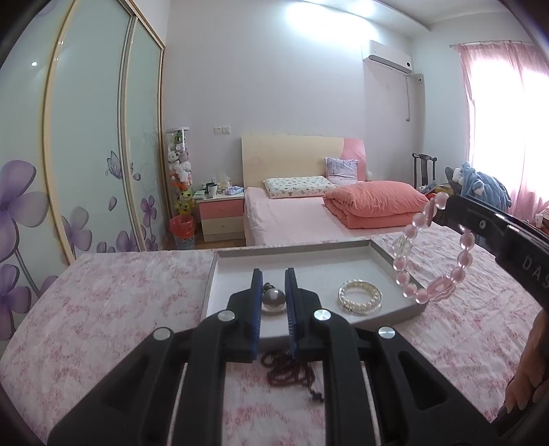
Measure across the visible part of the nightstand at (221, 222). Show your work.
Actual size ≈ 46.0 cm
Edges: (219, 194), (223, 240)
Size in pixels = √((223 − 219)² + (240 − 194)²) = 46 px
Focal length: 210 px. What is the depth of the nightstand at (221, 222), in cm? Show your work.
Depth = focal length × actual size ÷ size in pixels = 210 × 46.0 ÷ 46 = 210.0 cm
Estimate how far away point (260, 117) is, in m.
2.06
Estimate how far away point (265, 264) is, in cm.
39.3
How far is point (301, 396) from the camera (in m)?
0.16
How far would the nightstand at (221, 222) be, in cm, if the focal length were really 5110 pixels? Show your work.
Depth = focal length × actual size ÷ size in pixels = 5110 × 46.0 ÷ 46 = 5110.0 cm
